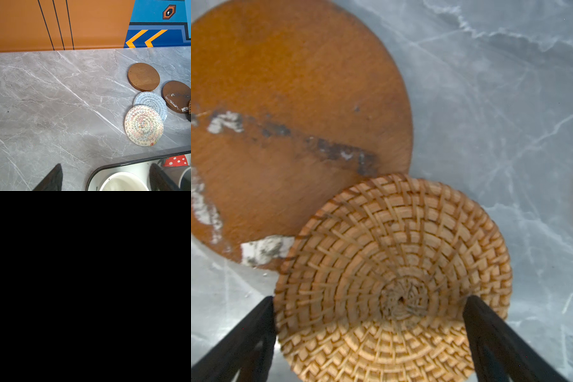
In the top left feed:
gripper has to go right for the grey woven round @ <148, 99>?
Yep.
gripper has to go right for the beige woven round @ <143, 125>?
Yep.
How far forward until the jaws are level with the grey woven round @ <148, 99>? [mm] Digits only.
269
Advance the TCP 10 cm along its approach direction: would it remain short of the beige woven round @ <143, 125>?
Yep.
